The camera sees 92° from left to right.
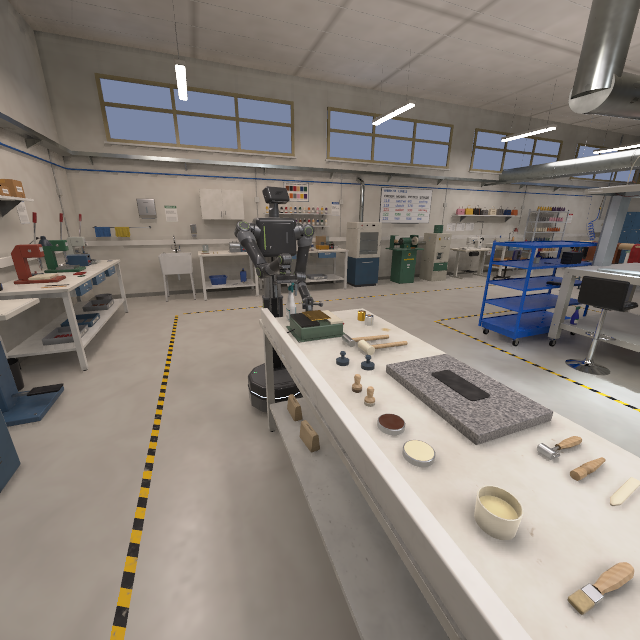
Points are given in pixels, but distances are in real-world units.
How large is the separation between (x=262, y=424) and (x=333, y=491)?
1.019 meters

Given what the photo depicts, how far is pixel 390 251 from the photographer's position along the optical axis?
26.239ft

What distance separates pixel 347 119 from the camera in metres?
6.621

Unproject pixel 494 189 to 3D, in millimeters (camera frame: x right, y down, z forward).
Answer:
(4921, -3680, 8624)

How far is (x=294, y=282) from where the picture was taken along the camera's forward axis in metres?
1.813

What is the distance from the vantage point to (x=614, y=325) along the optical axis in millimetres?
3686

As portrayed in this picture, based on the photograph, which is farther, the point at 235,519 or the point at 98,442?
the point at 98,442

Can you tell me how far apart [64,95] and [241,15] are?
10.415 ft

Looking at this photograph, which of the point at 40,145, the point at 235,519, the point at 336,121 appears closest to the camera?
the point at 235,519

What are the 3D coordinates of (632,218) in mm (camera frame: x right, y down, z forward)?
(10781, -3502, 10551)

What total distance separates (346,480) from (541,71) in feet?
26.343

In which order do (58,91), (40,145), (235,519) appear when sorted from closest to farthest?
(235,519)
(40,145)
(58,91)

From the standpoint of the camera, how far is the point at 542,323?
4113 millimetres

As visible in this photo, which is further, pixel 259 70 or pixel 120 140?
pixel 259 70

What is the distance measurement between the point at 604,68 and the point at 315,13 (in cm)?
362.2

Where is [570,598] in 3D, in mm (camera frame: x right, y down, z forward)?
(446, 496, 545)

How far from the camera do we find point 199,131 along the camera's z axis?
5726mm

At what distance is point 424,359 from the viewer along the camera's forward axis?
1.406 meters

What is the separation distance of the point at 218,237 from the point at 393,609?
645.0cm

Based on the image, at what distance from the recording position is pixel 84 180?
5.345 meters

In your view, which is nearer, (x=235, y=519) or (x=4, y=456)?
(x=235, y=519)

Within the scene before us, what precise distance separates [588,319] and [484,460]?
4.254m

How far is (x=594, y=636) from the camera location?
0.504m
